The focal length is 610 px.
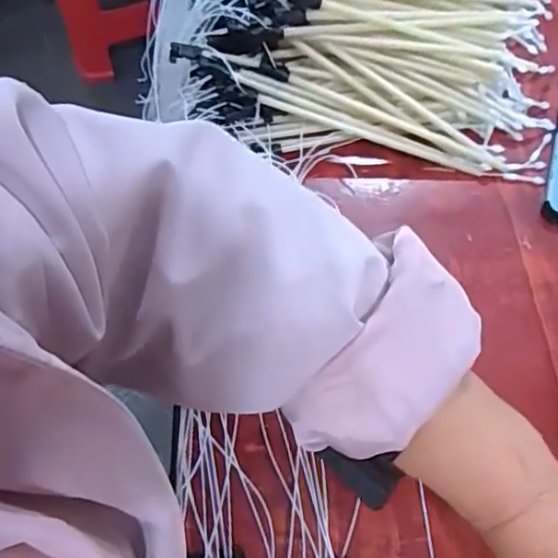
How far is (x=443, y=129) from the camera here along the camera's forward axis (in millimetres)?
476

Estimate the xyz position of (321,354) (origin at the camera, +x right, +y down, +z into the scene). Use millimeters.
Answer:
(18, 32, 258)

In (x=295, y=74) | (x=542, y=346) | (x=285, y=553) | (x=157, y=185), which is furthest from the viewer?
(x=295, y=74)

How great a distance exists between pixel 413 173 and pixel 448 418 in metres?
0.25

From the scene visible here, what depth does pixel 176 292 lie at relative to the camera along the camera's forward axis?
25.0 centimetres

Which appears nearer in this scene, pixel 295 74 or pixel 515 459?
pixel 515 459

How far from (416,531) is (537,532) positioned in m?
0.11

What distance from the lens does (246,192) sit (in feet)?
0.87

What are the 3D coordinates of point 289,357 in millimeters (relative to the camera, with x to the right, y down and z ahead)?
(5, 34, 260)

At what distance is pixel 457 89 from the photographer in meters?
0.47

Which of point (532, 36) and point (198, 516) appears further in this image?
point (532, 36)

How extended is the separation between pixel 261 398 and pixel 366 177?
0.25 meters

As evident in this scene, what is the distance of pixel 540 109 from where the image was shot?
49.7cm

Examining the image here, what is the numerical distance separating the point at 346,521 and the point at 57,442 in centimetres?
22.1

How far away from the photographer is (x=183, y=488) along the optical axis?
363mm

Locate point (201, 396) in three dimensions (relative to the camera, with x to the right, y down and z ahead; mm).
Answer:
(-35, 54, 278)

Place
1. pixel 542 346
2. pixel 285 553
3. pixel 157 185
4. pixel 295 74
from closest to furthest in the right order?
pixel 157 185
pixel 285 553
pixel 542 346
pixel 295 74

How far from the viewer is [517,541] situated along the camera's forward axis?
0.846 ft

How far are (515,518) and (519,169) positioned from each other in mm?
292

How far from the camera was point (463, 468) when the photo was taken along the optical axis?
267 millimetres

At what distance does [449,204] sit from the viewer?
1.493 feet

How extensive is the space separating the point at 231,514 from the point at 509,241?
26.9 centimetres

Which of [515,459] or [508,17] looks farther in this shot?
[508,17]
